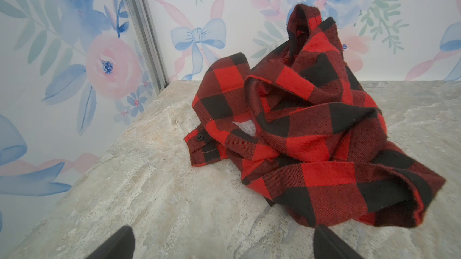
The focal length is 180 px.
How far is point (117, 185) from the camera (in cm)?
24.6
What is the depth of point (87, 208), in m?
0.223
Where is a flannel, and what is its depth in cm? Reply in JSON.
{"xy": [289, 116], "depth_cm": 20.2}
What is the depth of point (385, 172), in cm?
13.6
